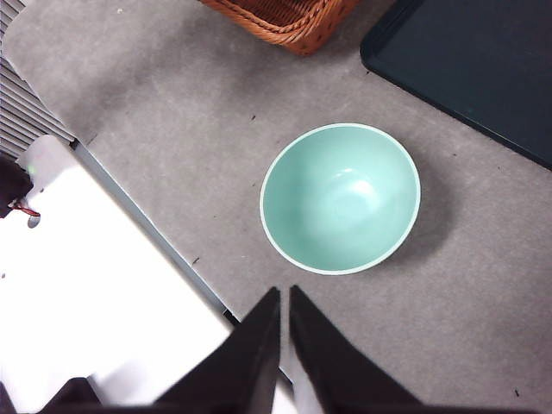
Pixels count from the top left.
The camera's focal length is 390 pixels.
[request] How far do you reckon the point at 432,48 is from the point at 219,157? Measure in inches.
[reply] Estimated: 9.0 in.
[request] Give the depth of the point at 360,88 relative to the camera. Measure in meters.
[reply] Close to 0.377 m.
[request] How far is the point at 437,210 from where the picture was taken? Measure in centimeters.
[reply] 31.6 cm, roughly.
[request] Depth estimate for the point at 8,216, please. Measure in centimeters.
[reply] I'd estimate 47.9 cm.
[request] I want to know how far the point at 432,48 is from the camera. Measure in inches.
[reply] The depth is 14.2 in.
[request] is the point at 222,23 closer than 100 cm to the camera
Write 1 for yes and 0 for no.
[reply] 1
